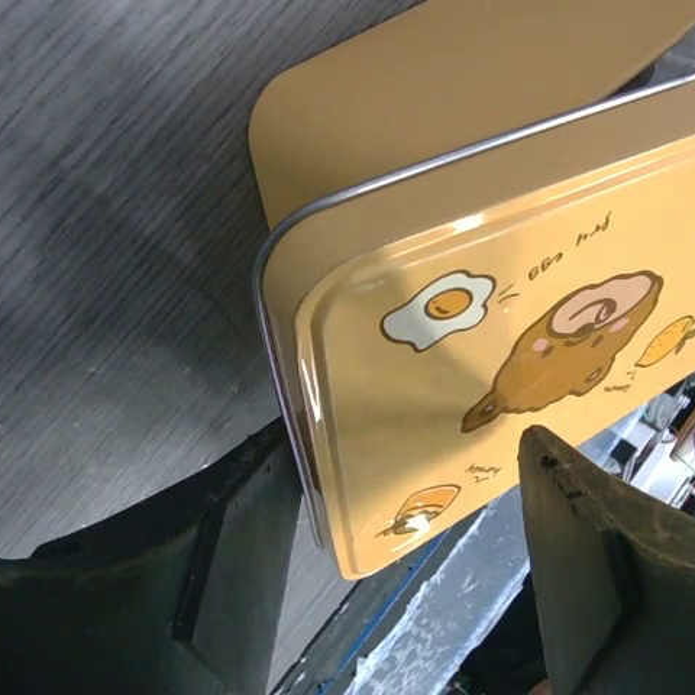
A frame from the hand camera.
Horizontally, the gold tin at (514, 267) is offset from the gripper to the right.
